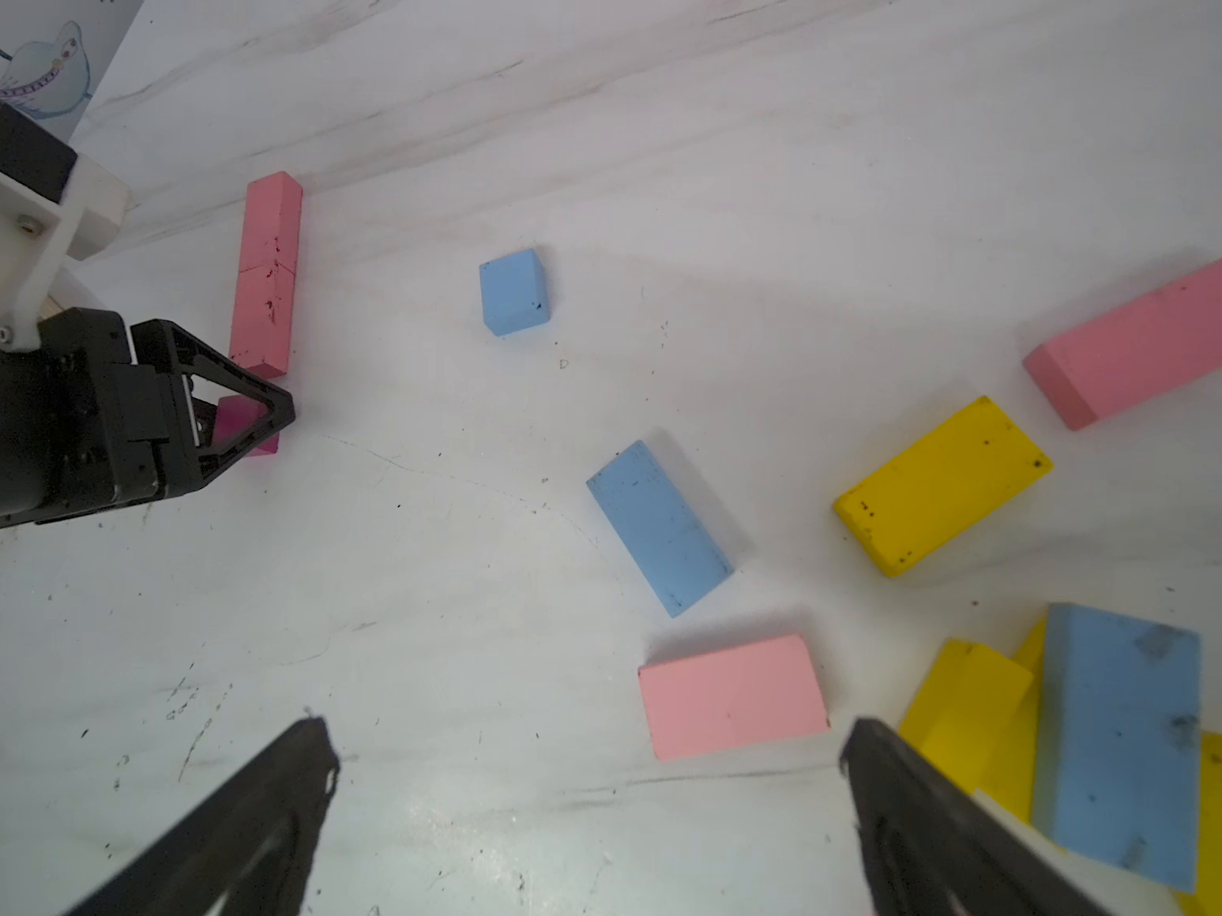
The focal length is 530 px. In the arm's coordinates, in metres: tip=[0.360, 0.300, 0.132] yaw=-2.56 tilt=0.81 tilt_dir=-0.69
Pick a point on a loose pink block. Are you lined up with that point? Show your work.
Loose pink block: at (732, 696)
Spot straight below the gripper: (668, 694)
Error right in the image ≈ 0.022 m
Error up in the image ≈ 0.001 m
Image right, in the arm's axes = (cos(yaw), sin(yaw)) = (cos(-2.56), sin(-2.56)) = (-0.836, -0.549)
Image up, in the arm's axes = (-sin(yaw), cos(yaw)) = (0.549, -0.836)
Move = error right * image right + error up * image up = 0.022 * (-0.836, -0.549) + 0.001 * (0.549, -0.836) = (-0.018, -0.013) m
Target = tip + move = (0.360, 0.300) + (-0.018, -0.013) = (0.342, 0.287) m
Distance to move = sqrt((-0.018)^2 + (-0.013)^2) = 0.022 m
Lined up (within 0.02 m)? 0.022 >= 0.02, so no
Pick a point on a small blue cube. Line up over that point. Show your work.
Small blue cube: at (512, 292)
Spot straight below the gripper: (668, 694)
Error right in the image ≈ -0.068 m
Error up in the image ≈ 0.163 m
Image right, in the arm's axes = (cos(yaw), sin(yaw)) = (cos(-2.56), sin(-2.56)) = (-0.836, -0.549)
Image up, in the arm's axes = (-sin(yaw), cos(yaw)) = (0.549, -0.836)
Move = error right * image right + error up * image up = -0.068 * (-0.836, -0.549) + 0.163 * (0.549, -0.836) = (0.146, -0.099) m
Target = tip + move = (0.360, 0.300) + (0.146, -0.099) = (0.506, 0.201) m
Distance to move = sqrt(0.146^2 + (-0.099)^2) = 0.176 m
Lined up already (within 0.02 m)? 0.176 >= 0.02, so no
